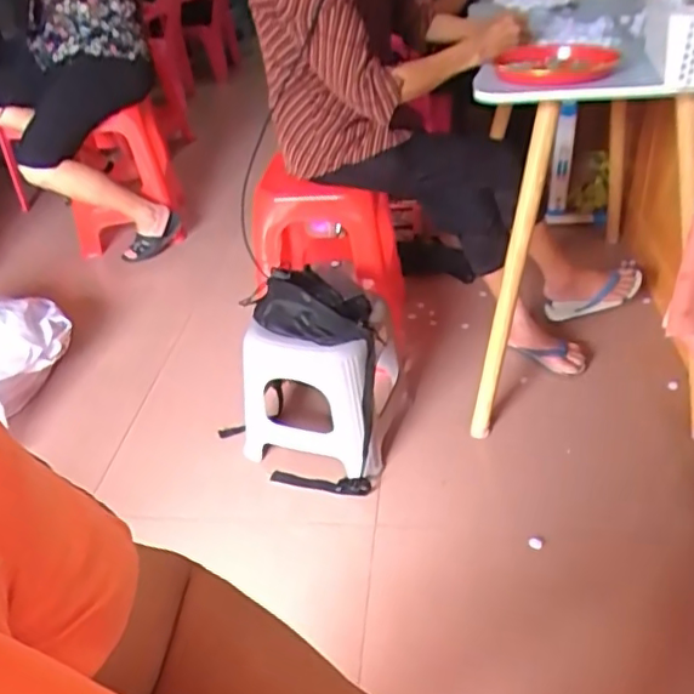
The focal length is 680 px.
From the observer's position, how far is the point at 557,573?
1338 mm

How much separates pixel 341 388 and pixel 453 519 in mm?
391

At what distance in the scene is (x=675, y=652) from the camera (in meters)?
1.198

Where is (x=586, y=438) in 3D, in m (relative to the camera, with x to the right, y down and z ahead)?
(0.529, 0.202, 1.497)

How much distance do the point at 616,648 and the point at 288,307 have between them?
87.8 centimetres

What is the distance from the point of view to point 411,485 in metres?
1.473

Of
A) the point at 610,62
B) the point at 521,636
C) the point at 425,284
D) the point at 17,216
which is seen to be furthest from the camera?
the point at 17,216

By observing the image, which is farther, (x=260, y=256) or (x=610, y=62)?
(x=260, y=256)

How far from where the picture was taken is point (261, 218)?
4.920 feet

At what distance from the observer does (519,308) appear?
1.720 metres

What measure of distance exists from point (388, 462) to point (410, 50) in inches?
36.04

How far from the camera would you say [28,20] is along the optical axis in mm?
1898

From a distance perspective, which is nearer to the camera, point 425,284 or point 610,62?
point 610,62

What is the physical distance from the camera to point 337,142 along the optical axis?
1.352 meters

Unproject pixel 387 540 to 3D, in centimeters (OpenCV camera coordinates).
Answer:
(8.2, 39.1, 136.9)

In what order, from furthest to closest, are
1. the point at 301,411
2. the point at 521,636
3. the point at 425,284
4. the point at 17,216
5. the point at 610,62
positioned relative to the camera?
1. the point at 17,216
2. the point at 425,284
3. the point at 301,411
4. the point at 521,636
5. the point at 610,62

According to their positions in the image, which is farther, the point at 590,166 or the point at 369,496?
the point at 590,166

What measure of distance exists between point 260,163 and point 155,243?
0.777 m

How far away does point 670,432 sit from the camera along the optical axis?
1.467 metres

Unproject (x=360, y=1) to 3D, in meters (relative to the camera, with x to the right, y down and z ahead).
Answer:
(0.026, -0.654, 1.285)

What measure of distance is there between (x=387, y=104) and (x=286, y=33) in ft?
0.722

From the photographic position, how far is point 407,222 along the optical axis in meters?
2.078

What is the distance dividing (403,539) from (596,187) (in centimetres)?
150.8
